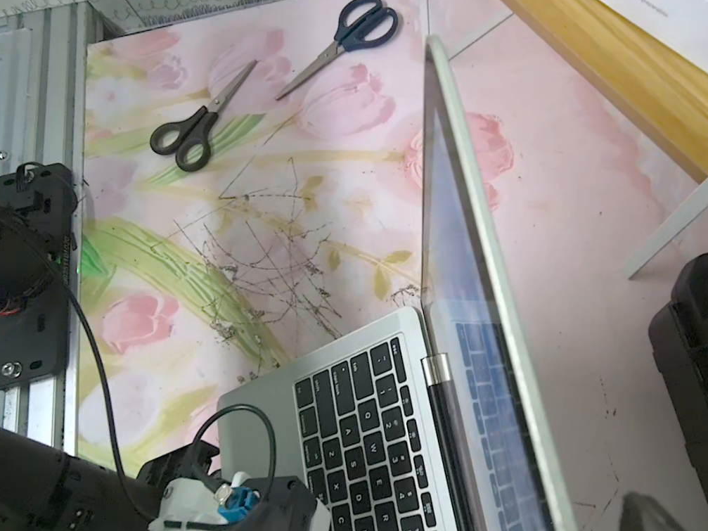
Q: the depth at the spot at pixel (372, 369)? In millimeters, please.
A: Looks like 312 millimeters.
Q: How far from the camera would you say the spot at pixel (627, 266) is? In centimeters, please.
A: Depth: 37.3 centimeters.
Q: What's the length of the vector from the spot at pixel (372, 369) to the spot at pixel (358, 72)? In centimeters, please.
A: 33.0 centimeters or so.
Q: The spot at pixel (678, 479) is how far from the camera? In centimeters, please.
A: The depth is 32.9 centimeters.
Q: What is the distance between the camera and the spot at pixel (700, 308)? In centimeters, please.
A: Roughly 26.0 centimeters.
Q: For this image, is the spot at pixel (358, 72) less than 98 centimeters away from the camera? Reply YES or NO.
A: YES
